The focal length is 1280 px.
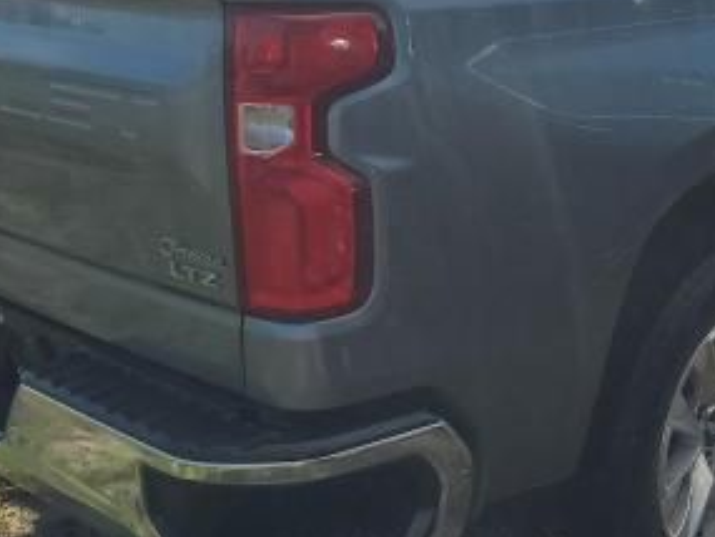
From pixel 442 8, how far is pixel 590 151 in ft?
1.33

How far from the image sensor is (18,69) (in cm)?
222

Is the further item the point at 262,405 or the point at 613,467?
the point at 613,467

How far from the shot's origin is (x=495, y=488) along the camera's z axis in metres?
2.22

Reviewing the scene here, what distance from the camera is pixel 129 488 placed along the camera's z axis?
2040 millimetres

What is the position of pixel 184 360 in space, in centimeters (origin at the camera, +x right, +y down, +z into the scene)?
(-27, 14, 210)

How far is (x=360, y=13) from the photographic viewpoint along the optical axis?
6.10ft

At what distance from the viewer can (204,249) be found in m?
1.98

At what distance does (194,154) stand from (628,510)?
1.14 m

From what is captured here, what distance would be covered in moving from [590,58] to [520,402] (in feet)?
1.98

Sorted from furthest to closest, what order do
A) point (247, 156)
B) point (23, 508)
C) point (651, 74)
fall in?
point (23, 508) → point (651, 74) → point (247, 156)

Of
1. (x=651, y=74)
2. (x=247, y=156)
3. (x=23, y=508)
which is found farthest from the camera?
(x=23, y=508)

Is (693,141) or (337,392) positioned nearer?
(337,392)

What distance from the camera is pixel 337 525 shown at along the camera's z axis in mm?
2111

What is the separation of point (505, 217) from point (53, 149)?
770mm

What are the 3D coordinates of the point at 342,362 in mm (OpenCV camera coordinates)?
(-21, 139, 1925)

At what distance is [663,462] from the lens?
8.32ft

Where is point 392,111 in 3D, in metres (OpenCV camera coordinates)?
(0.05, -0.23, 1.88)

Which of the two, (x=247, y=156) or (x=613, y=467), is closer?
(x=247, y=156)

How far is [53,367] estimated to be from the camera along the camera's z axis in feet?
7.42

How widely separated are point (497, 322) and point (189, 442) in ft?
1.73

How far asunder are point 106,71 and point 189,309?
40cm

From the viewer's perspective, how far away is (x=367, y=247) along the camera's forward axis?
190 cm
